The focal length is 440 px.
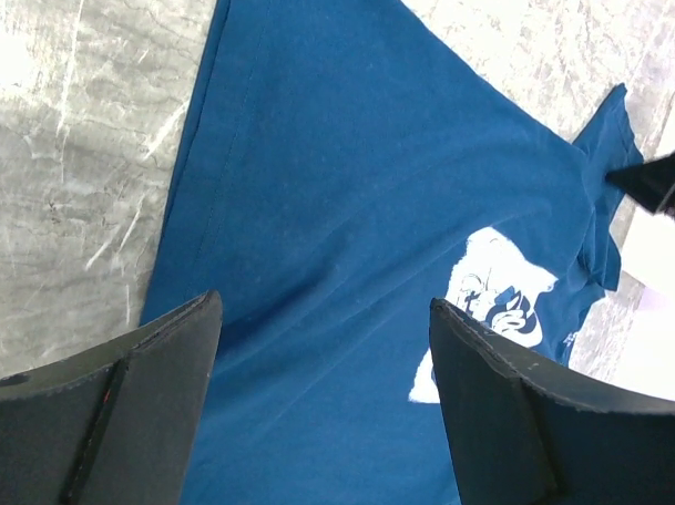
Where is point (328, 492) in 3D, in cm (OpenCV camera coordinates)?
(-0.7, 18.7, 33.4)

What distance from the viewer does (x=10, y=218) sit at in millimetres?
171

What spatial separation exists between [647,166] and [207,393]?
499 mm

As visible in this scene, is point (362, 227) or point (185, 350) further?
point (362, 227)

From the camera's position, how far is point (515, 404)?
2.96 inches

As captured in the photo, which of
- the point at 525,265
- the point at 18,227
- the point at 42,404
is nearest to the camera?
the point at 42,404

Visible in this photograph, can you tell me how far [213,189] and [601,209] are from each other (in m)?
0.49

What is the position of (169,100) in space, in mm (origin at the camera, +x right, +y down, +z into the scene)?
(-77, -69, 197)

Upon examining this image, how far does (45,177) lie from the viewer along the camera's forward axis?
17.5cm

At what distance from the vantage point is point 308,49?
231mm

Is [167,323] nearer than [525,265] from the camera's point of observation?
Yes

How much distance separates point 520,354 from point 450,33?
0.28 m

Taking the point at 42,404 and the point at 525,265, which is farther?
the point at 525,265

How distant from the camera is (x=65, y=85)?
17.2cm

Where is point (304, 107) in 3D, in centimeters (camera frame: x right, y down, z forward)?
(-1.8, -7.9, 23.9)

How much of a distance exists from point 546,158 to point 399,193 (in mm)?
203

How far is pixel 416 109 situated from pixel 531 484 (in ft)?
0.85

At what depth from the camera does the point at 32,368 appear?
0.19 m

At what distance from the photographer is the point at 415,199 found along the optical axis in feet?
1.02

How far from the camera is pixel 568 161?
444 millimetres

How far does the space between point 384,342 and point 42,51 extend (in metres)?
0.27

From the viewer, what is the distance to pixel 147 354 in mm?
95

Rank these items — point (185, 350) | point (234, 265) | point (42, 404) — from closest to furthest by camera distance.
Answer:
point (42, 404)
point (185, 350)
point (234, 265)
